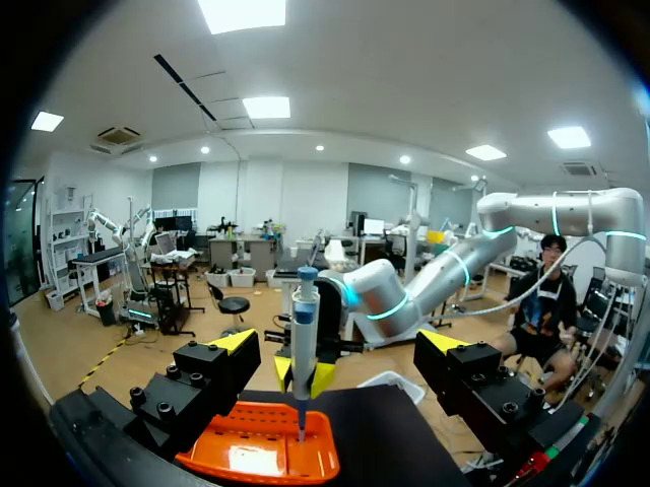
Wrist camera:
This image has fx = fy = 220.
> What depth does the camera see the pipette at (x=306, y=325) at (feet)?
0.6 feet.
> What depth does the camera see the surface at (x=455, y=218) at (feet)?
18.3 feet.
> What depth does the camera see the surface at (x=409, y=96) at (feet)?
6.2 feet.
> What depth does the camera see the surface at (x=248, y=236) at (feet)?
12.2 feet.
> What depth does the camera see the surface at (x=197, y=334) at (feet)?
5.8 feet.
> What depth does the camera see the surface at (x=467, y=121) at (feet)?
6.8 feet.
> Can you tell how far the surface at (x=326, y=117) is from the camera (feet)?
8.7 feet.
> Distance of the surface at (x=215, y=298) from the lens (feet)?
5.1 feet.
